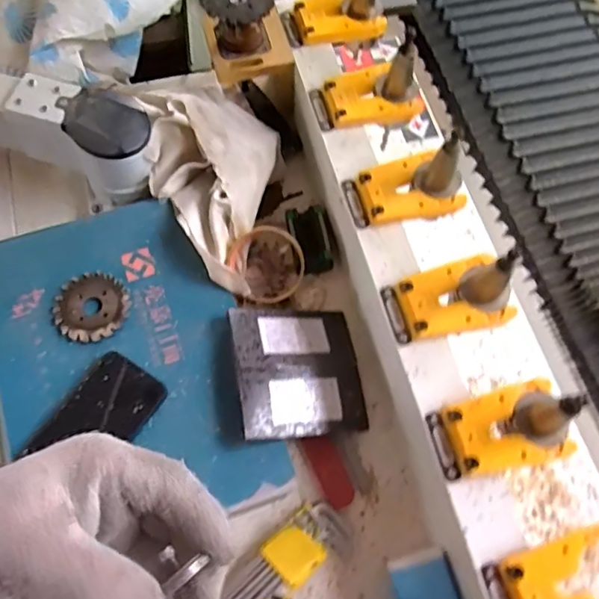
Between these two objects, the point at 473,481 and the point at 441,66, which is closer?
the point at 473,481

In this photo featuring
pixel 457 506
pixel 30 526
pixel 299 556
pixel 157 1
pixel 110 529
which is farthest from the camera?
pixel 157 1

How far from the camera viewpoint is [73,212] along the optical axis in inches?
26.18

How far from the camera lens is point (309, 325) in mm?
608

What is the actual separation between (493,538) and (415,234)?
0.353 meters

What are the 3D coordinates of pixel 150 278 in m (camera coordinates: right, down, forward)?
(-0.159, -0.023, 0.603)

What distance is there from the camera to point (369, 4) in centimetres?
66.8

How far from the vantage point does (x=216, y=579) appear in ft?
0.878

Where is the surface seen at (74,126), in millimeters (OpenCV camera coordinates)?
(-232, -179, 584)

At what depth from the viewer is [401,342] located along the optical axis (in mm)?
524

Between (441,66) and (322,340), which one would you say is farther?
(441,66)

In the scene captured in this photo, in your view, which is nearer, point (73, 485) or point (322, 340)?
point (73, 485)

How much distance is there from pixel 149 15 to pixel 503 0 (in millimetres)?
727

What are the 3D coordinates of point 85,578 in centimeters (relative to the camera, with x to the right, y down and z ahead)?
(-9.0, 11.8, 23.9)

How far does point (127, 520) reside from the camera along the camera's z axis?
28.1 centimetres

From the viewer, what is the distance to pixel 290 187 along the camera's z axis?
27.85 inches

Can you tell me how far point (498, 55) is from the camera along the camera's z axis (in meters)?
1.025

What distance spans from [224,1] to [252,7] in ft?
0.114

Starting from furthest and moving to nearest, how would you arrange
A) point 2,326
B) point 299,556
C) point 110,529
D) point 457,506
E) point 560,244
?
point 560,244, point 2,326, point 299,556, point 457,506, point 110,529

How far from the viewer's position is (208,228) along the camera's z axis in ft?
1.992

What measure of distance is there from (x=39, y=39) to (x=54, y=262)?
0.857 ft

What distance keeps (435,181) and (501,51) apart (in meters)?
0.614

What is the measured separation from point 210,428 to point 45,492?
0.293m
